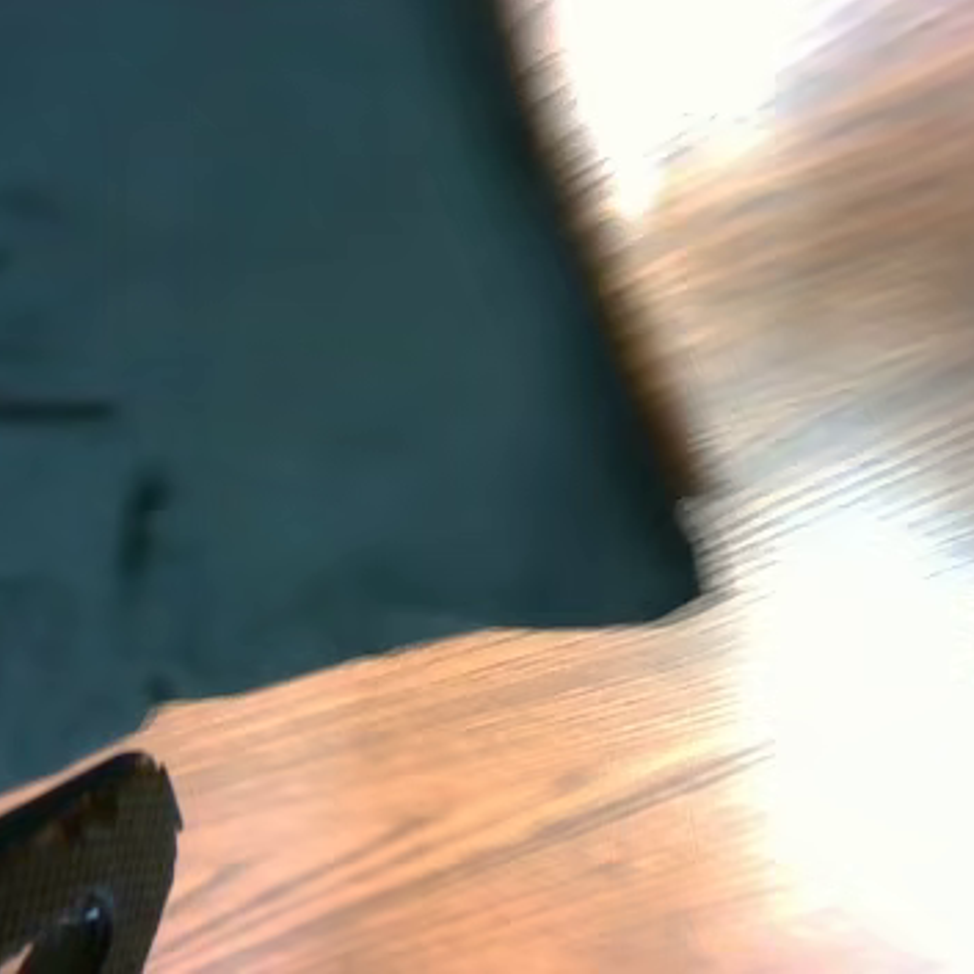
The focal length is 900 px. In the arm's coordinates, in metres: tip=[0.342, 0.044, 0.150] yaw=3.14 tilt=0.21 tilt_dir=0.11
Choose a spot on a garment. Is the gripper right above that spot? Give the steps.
Garment: at (177, 426)
Where the gripper would land: (721, 348)
Offset right in the picture ~ -0.170 m
Offset up in the picture ~ -0.039 m
Picture right, in the arm's axes = (cos(yaw), sin(yaw)) = (cos(3.14), sin(3.14)) = (-1.000, 0.002)
Picture up, in the arm's axes = (-sin(yaw), cos(yaw)) = (-0.002, -1.000)
Move = offset right * picture right + offset up * picture up = -0.170 * (-1.000, 0.002) + (-0.039) * (-0.002, -1.000) = (0.170, 0.039) m
Target = tip + move = (0.342, 0.044) + (0.170, 0.039) = (0.512, 0.083) m
Length of the move = sqrt(0.170**2 + 0.039**2) = 0.174 m
Lined up (within 0.02 m)? 0.174 >= 0.02, so no
